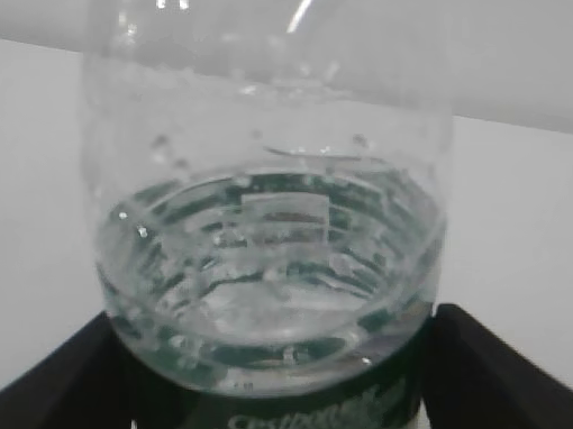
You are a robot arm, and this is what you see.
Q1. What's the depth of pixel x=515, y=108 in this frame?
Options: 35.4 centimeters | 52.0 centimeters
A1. 35.4 centimeters

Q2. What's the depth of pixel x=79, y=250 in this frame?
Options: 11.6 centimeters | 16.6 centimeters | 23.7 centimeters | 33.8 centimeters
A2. 23.7 centimeters

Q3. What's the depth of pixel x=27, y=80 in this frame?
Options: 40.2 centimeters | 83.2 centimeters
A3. 40.2 centimeters

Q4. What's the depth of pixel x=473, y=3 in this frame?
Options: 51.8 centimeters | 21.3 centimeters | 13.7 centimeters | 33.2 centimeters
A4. 33.2 centimeters

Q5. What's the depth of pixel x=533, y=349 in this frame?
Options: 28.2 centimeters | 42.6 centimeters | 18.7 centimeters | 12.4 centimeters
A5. 18.7 centimeters

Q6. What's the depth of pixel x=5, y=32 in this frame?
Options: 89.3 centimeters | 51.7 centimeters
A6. 51.7 centimeters

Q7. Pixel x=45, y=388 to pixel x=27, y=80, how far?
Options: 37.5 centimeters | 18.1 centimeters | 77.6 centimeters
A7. 37.5 centimeters

